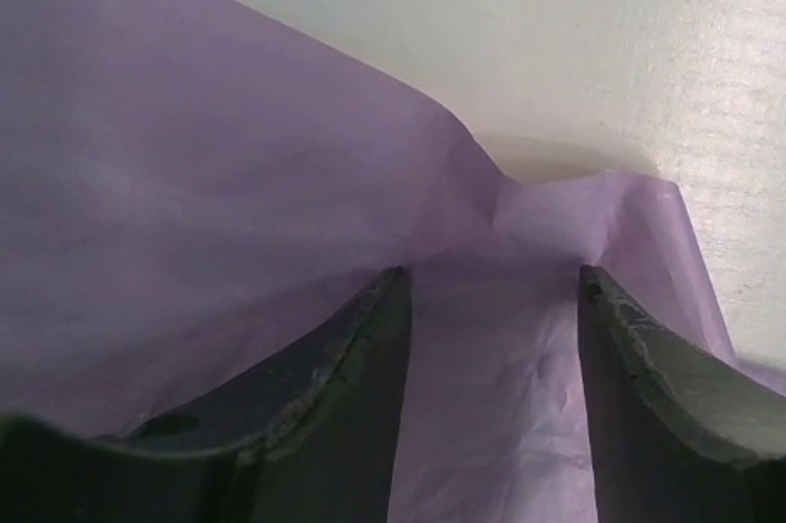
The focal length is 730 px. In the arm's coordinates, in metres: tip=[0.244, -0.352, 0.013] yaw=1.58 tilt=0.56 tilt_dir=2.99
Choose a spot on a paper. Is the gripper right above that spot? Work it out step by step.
Paper: pixel (101, 179)
Where the gripper would land: (489, 278)
Error right in the picture ≈ -0.073 m
Error up in the picture ≈ 0.024 m
Picture right, in the arm's axes = (cos(yaw), sin(yaw)) = (cos(1.58), sin(1.58)) = (-0.009, 1.000)
Picture up, in the arm's axes = (-sin(yaw), cos(yaw)) = (-1.000, -0.009)
Move = error right × picture right + error up × picture up = -0.073 × (-0.009, 1.000) + 0.024 × (-1.000, -0.009) = (-0.023, -0.073) m
Target = tip + move = (0.244, -0.352) + (-0.023, -0.073) = (0.221, -0.425) m
Length of the move = √((-0.023)² + (-0.073)²) = 0.077 m
Lined up (within 0.02 m)? 0.077 ≥ 0.02, so no
